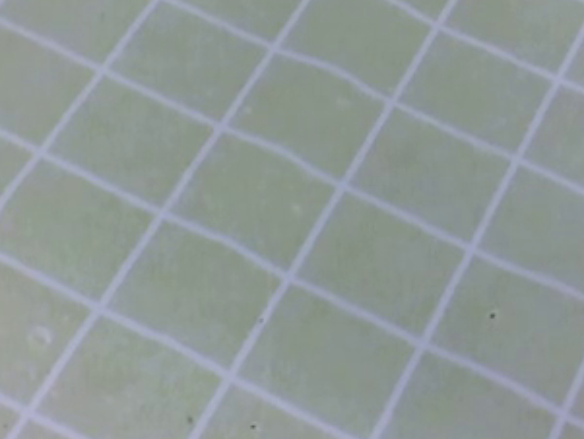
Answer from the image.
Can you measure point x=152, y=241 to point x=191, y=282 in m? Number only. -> 0.02
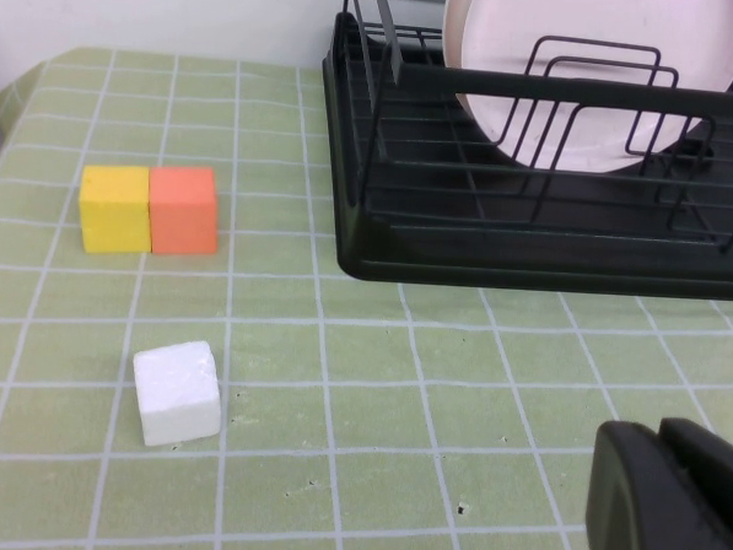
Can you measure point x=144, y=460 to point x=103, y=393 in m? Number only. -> 0.05
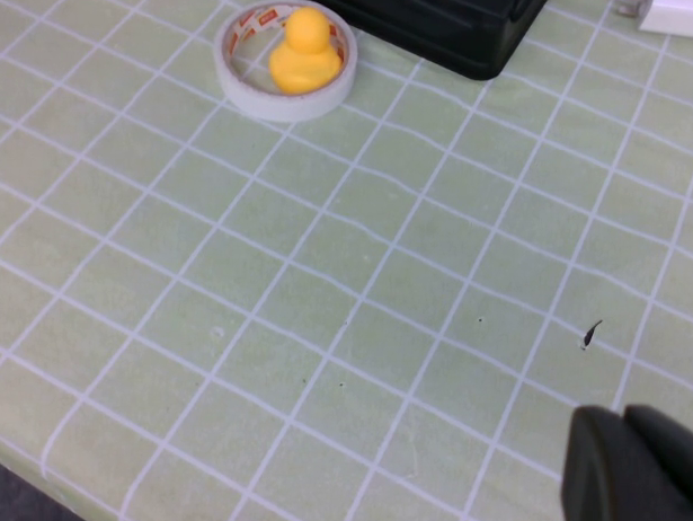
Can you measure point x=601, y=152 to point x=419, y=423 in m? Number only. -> 0.22
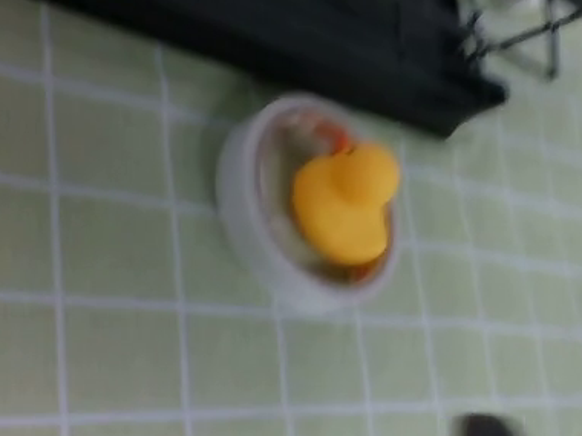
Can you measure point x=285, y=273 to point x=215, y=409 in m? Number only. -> 0.07
